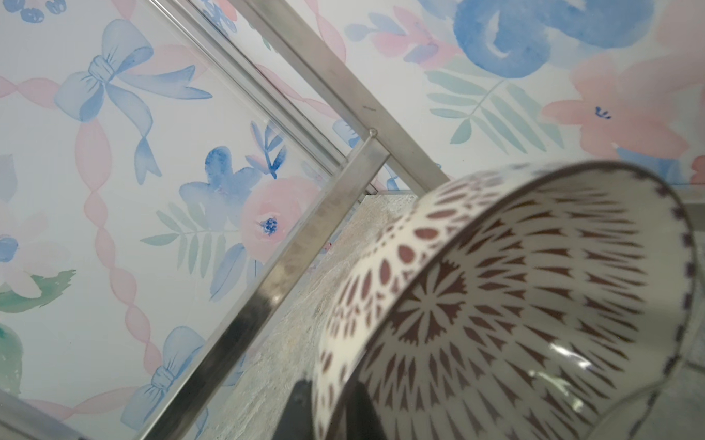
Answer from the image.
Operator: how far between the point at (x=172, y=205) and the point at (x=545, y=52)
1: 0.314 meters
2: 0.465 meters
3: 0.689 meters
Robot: 2: 0.465 meters
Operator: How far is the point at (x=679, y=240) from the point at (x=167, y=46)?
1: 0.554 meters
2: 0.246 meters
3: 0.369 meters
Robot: 1: 0.554 meters
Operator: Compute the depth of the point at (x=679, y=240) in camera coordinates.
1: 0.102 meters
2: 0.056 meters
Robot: 1: 0.102 meters
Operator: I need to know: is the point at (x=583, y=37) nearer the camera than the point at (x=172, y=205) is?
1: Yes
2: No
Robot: 1: Yes
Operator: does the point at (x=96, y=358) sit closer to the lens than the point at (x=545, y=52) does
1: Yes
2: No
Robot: 2: No
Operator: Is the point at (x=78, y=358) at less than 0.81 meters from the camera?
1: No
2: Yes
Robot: 2: Yes
